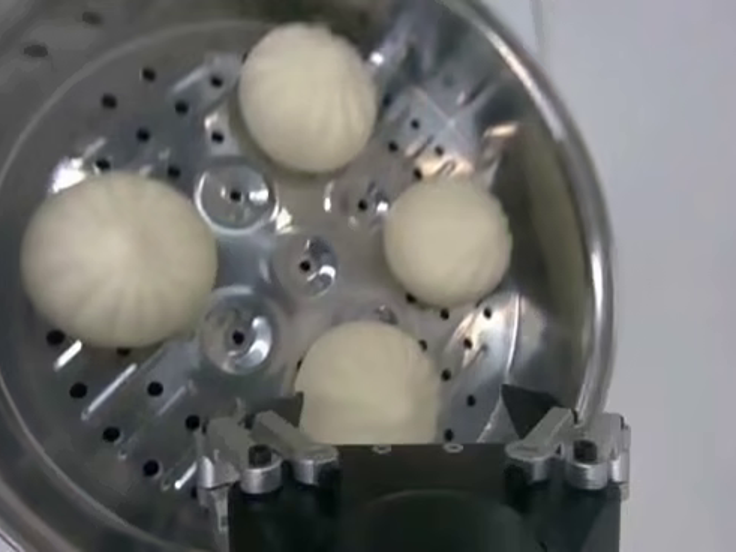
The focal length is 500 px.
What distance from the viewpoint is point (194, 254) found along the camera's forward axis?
0.680ft

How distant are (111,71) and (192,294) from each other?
0.126 m

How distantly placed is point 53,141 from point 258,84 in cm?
9.6

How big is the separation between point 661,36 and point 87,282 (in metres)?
0.521

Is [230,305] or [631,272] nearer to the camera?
[230,305]

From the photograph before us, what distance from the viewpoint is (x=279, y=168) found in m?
0.270

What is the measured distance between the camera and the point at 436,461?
155 millimetres

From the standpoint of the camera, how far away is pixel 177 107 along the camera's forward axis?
10.19 inches

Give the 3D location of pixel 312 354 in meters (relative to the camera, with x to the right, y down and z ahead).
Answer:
(-0.026, 0.038, 0.239)

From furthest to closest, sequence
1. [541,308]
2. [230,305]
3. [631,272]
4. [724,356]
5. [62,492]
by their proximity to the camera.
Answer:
1. [631,272]
2. [724,356]
3. [541,308]
4. [230,305]
5. [62,492]

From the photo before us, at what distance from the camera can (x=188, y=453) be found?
224 mm

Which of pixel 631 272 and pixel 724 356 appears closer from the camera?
pixel 724 356

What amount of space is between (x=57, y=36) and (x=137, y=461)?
0.599 ft

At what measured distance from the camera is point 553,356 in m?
0.266

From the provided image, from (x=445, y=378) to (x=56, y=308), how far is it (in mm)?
196

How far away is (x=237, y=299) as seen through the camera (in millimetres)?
248

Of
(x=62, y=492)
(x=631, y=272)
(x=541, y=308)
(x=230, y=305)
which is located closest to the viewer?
(x=62, y=492)

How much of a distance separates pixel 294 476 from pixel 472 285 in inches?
5.95

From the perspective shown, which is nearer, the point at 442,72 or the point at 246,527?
the point at 246,527

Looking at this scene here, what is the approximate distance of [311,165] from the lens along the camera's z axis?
26.2cm

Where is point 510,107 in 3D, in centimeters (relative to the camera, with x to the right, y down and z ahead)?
(8.3, -9.8, 28.8)

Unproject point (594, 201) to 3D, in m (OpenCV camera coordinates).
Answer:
(0.122, -0.040, 0.263)

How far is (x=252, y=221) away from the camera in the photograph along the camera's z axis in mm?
259
